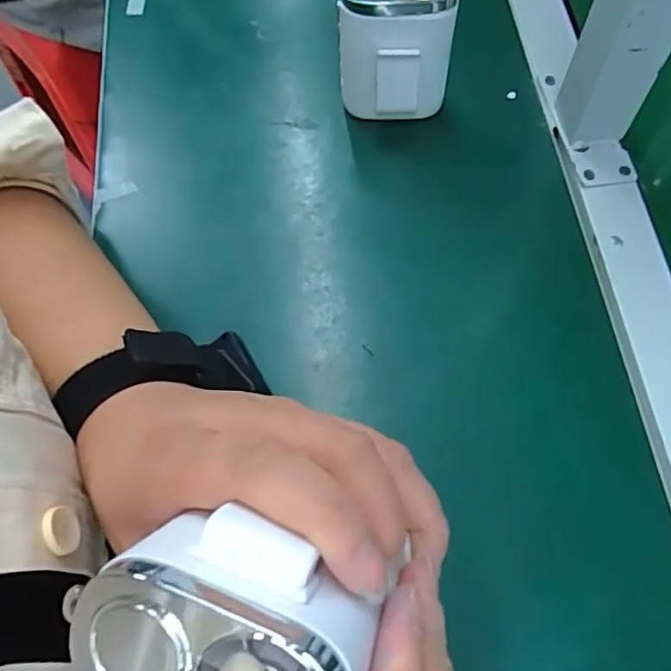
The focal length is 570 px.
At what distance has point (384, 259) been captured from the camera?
34.9 centimetres

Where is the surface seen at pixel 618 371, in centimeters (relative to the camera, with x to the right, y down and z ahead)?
(16.0, 2.0, 30.6)

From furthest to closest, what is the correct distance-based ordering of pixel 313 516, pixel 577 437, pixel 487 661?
pixel 577 437
pixel 487 661
pixel 313 516

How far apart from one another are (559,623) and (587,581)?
25mm

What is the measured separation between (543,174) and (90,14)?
2.134 feet

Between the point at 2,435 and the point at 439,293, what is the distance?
228 mm

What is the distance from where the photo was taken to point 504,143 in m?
0.39

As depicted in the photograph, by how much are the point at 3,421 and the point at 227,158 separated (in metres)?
0.25

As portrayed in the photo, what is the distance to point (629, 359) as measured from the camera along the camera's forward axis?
0.31 meters

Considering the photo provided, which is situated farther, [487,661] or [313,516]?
[487,661]

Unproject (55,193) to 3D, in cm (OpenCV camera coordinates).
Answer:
(-14.4, -7.3, 32.1)

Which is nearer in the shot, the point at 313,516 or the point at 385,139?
the point at 313,516

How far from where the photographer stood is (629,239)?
1.116ft

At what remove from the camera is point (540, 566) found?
0.29 metres

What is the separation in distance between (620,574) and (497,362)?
0.13 meters

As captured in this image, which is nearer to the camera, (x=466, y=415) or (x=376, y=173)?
(x=466, y=415)

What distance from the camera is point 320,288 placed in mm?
340

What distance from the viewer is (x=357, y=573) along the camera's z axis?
0.442 ft

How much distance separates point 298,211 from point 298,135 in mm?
62

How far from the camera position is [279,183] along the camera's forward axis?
0.37 m

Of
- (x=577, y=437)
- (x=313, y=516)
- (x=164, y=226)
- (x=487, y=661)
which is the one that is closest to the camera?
(x=313, y=516)

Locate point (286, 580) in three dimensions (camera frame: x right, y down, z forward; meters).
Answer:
(-0.011, 0.057, 0.132)

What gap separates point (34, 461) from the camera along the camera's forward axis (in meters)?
0.19
